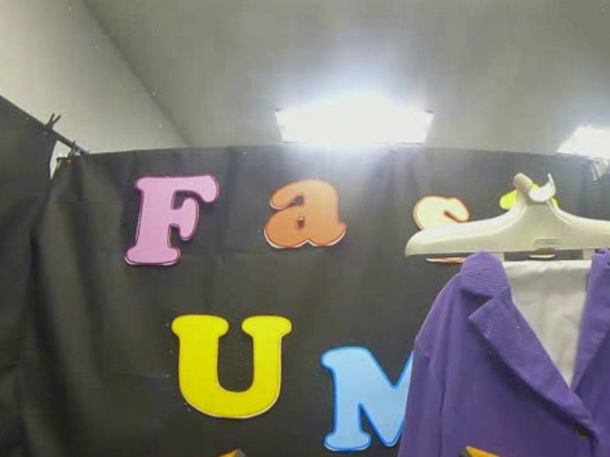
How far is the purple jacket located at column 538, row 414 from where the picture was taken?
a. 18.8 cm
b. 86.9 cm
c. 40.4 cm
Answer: c
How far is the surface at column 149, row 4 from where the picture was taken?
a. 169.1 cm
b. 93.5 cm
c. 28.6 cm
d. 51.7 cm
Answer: a
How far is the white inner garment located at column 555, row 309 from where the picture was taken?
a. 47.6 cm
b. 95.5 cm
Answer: a
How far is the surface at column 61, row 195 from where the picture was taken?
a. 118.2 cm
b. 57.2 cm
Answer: a
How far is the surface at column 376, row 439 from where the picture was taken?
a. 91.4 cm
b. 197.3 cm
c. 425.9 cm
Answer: a
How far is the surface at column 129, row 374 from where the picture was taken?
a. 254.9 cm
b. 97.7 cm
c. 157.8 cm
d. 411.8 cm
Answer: b
